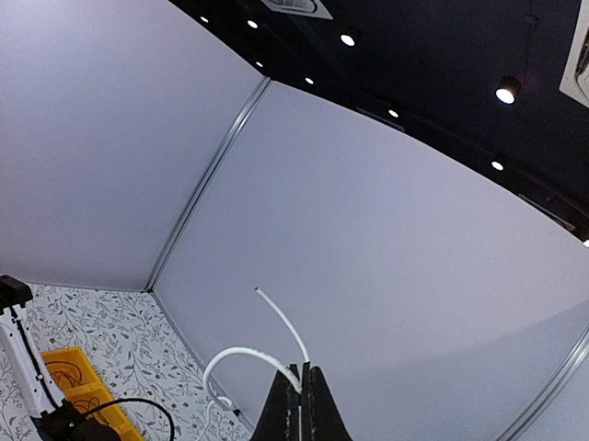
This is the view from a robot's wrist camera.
the surface at column 395, row 425 → the surface at column 76, row 394 length: 73.2 centimetres
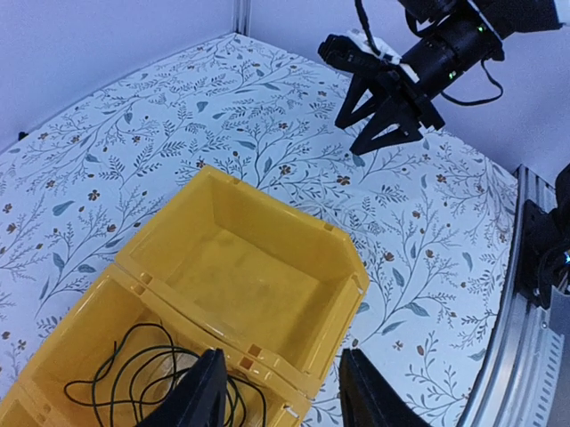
the surface at column 223, row 162 → the surface at column 195, row 319 length: 23.6 centimetres
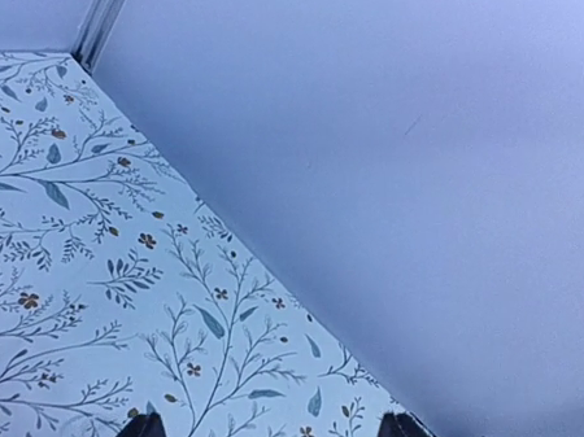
the surface at column 49, row 291 → the surface at column 277, row 240 length: 27.5 centimetres
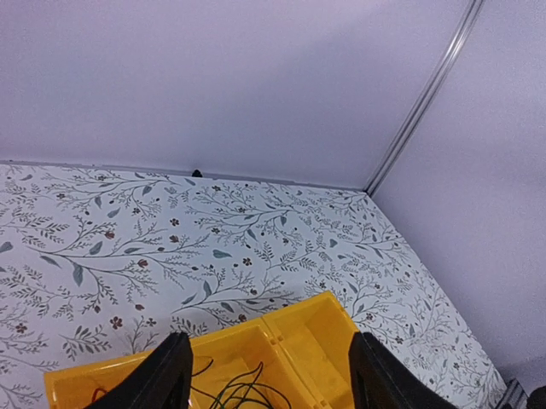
the surface at column 426, row 16 → the surface at column 151, row 113 length: 69.0 centimetres
